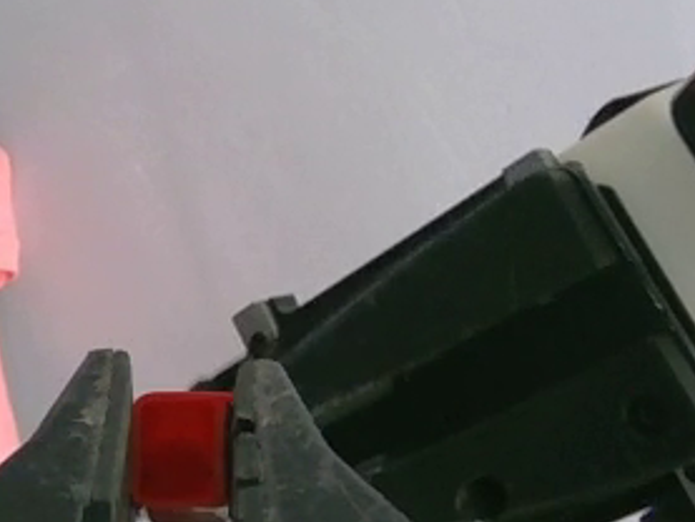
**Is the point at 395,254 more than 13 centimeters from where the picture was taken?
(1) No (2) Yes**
2

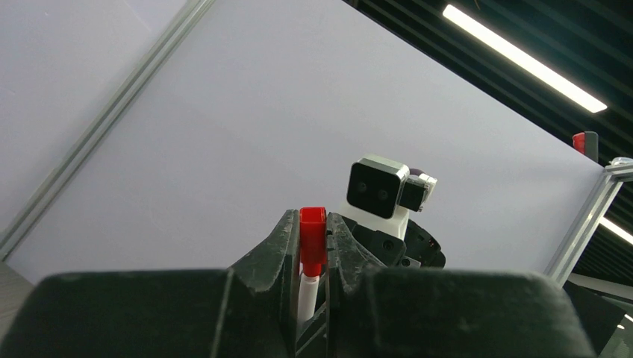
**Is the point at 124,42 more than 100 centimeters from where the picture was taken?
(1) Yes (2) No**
2

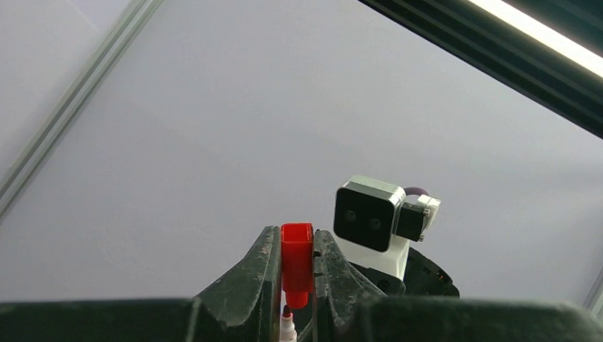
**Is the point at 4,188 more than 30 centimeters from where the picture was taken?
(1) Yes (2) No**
1

